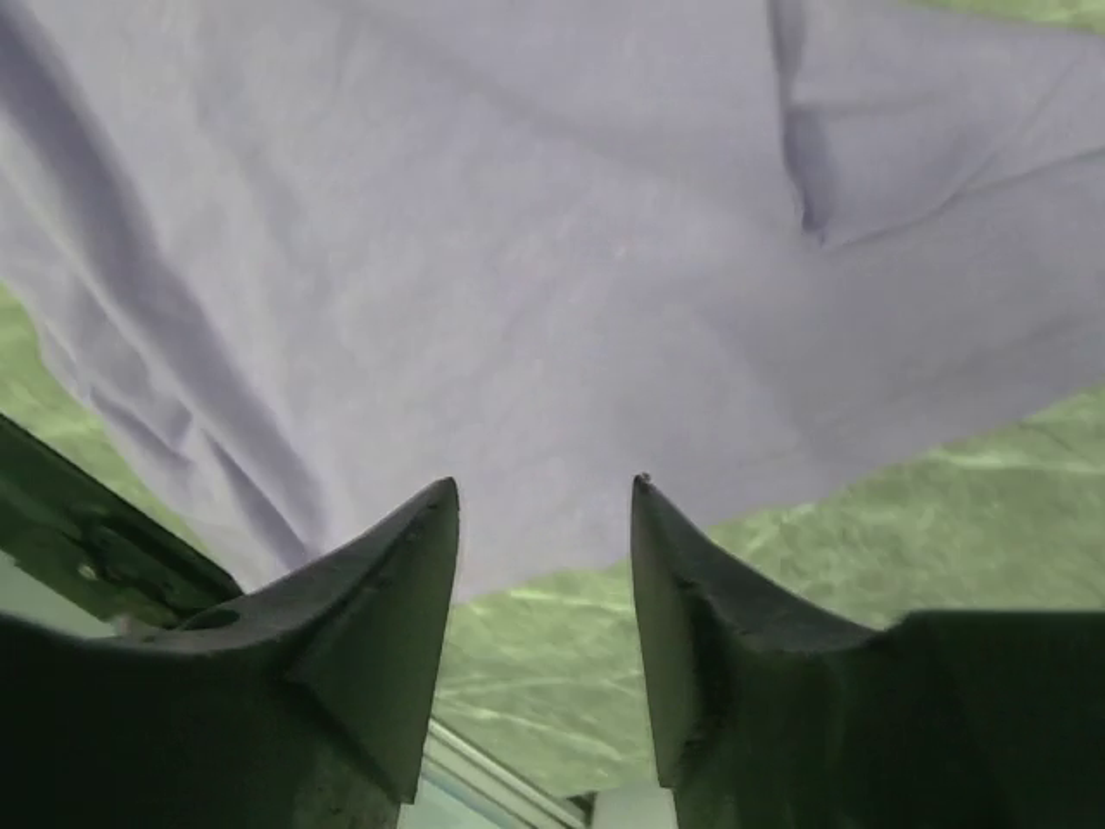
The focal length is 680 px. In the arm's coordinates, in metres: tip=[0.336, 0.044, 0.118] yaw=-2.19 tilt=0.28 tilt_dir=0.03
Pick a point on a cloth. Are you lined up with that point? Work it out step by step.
Cloth: at (342, 251)
Where the gripper would land: (607, 279)
Error right in the image ≈ -0.096 m
Error up in the image ≈ 0.003 m
Image right, in the arm's axes = (cos(yaw), sin(yaw)) = (cos(-2.19), sin(-2.19)) = (-0.580, -0.814)
Image up, in the arm's axes = (-sin(yaw), cos(yaw)) = (0.814, -0.580)
Move = error right · image right + error up · image up = -0.096 · (-0.580, -0.814) + 0.003 · (0.814, -0.580) = (0.058, 0.076) m
Target = tip + move = (0.336, 0.044) + (0.058, 0.076) = (0.394, 0.120) m
Distance to move = √(0.058² + 0.076²) = 0.096 m
Lined up (within 0.02 m)? 0.096 ≥ 0.02, so no
